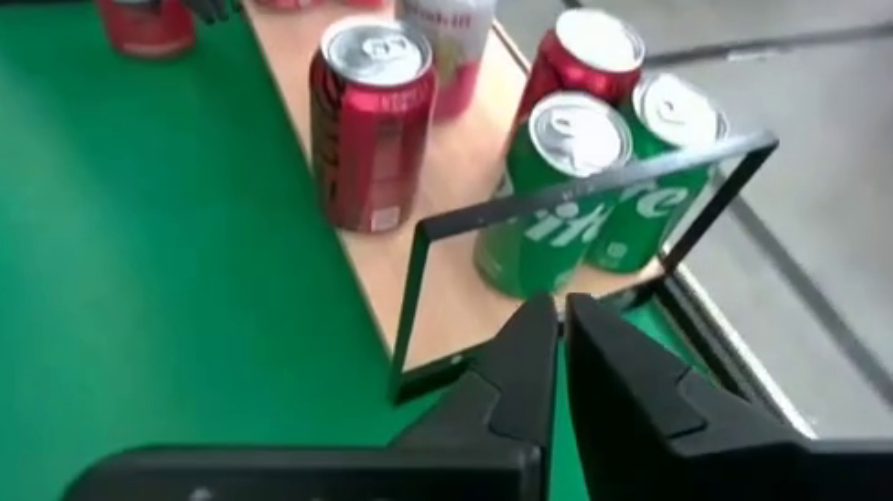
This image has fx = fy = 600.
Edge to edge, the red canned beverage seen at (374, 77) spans six centimetres.
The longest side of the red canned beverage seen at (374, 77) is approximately thirteen centimetres.
